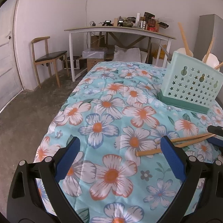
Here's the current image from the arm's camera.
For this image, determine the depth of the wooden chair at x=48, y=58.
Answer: around 0.997 metres
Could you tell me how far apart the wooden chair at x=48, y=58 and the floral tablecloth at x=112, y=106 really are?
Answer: around 1.284 metres
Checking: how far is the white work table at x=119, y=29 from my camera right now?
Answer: around 0.808 metres
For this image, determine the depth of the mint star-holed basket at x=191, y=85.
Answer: around 0.203 metres
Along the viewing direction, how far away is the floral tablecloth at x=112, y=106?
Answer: around 0.211 metres
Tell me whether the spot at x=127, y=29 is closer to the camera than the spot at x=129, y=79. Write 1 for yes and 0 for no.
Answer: 0
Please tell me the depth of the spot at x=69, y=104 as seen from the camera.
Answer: around 0.235 metres
